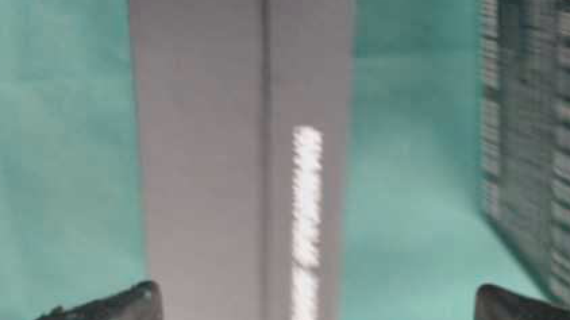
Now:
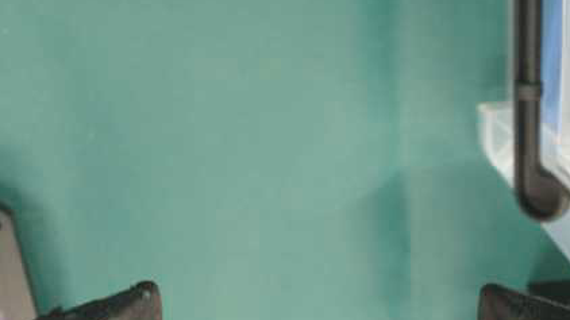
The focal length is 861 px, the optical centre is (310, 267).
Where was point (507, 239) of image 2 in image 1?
out of view
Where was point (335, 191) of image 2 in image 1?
out of view
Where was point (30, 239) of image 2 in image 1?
out of view
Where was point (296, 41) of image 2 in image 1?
out of view
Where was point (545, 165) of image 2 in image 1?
out of view
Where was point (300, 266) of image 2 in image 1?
out of view
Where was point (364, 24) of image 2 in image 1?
out of view
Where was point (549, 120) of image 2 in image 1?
out of view
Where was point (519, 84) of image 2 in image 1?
out of view
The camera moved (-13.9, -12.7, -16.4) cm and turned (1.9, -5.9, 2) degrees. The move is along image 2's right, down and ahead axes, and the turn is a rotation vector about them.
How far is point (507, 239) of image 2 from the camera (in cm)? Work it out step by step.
Same point in image 1: out of view, so can't triangulate
Depth ≈ 42.7 cm
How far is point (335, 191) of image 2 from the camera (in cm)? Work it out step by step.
Same point in image 1: out of view, so can't triangulate
Depth ≈ 40.9 cm
